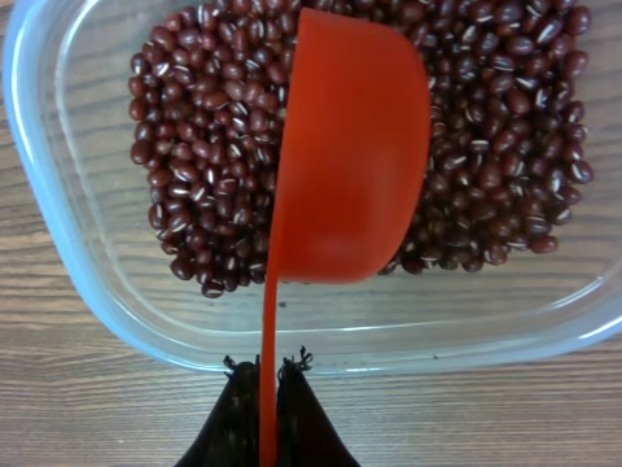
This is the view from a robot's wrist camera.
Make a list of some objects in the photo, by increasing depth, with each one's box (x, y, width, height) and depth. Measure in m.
- dark red bean: [566, 5, 25, 30], 0.110 m
- dark red bean: [548, 34, 27, 26], 0.114 m
- dark red bean: [562, 51, 26, 28], 0.115 m
- dark red bean: [505, 35, 30, 21], 0.118 m
- dark red bean: [569, 160, 26, 24], 0.119 m
- dark red bean: [559, 186, 23, 20], 0.124 m
- dark red bean: [505, 88, 25, 27], 0.124 m
- dark red bean: [489, 73, 25, 22], 0.125 m
- dark red bean: [522, 217, 30, 19], 0.127 m
- dark red bean: [530, 236, 29, 18], 0.127 m
- dark red bean: [483, 240, 25, 26], 0.130 m
- dark red bean: [128, 99, 20, 22], 0.130 m
- dark red bean: [148, 169, 24, 19], 0.137 m
- dark red bean: [148, 202, 19, 28], 0.139 m
- dark red bean: [170, 258, 24, 22], 0.140 m

